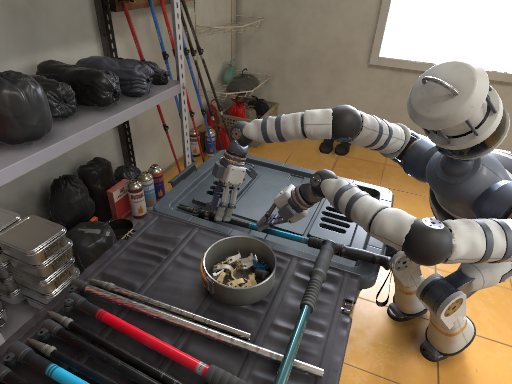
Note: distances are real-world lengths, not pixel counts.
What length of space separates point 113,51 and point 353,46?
5.059ft

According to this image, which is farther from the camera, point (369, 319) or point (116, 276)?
point (369, 319)

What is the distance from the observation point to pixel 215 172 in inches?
38.29

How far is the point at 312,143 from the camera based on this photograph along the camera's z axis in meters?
2.573

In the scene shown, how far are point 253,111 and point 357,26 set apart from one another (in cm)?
87.4

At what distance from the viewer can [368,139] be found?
895 millimetres

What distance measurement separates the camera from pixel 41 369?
1.896 feet

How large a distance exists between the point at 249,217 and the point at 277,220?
0.146 m

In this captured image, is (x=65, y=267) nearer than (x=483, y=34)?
Yes

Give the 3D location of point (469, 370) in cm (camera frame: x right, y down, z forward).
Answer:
(70.4, 58.9, 117.5)

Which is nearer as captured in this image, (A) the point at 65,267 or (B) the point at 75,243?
(A) the point at 65,267

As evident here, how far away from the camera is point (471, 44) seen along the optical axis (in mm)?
2092

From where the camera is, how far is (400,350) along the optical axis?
1.226 m

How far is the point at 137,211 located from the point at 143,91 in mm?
566

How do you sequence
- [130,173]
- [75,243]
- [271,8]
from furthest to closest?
[271,8] → [130,173] → [75,243]

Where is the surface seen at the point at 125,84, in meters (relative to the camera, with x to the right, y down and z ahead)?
(-0.451, -0.371, 1.230)

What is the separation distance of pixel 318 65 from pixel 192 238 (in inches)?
77.83

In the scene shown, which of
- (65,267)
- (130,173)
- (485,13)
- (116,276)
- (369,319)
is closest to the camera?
(116,276)

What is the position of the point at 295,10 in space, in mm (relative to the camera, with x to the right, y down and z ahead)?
(262, -1206, 2367)

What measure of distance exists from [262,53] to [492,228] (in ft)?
7.382

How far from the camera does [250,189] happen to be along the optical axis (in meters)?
1.214

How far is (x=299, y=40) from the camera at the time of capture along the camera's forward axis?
2453 mm

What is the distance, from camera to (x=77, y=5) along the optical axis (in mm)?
1331
